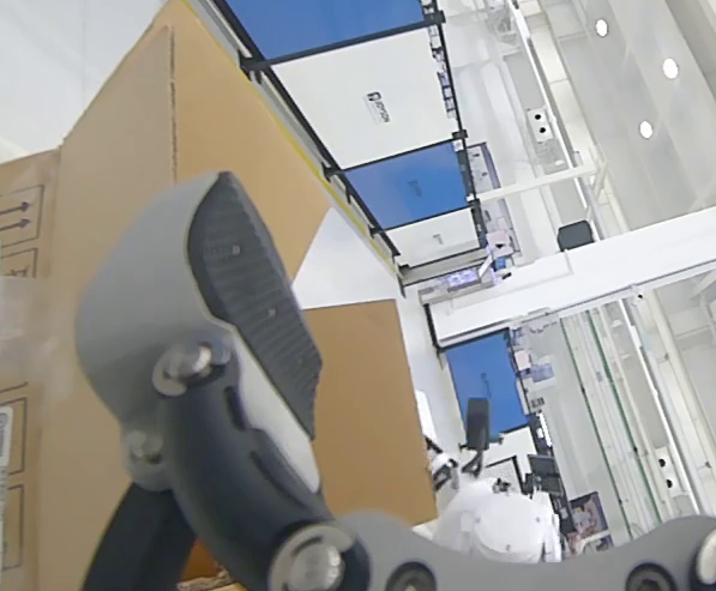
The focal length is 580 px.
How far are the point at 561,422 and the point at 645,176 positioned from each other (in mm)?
3321

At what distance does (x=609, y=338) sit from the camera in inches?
280.13

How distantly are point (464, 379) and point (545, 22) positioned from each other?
4753 mm

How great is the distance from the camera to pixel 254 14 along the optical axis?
292.1cm

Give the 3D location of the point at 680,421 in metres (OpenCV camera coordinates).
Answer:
(3.740, 1.591, 6.411)

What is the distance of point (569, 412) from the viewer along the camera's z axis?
23.748 feet

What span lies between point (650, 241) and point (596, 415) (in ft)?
9.282

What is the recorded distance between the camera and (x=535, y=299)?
5.656 meters

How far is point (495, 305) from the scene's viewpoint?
5849 millimetres

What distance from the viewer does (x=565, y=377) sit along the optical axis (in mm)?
7312

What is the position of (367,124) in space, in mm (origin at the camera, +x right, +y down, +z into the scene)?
(38, -1147, 3892)

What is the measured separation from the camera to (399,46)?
3.194 m

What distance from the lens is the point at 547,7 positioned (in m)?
6.935

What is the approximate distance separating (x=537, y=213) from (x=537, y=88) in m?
1.687

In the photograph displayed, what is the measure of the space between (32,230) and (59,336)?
7.7 centimetres

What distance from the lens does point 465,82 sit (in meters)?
6.787

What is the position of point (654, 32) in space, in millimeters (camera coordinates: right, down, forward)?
(3295, -2986, 5657)
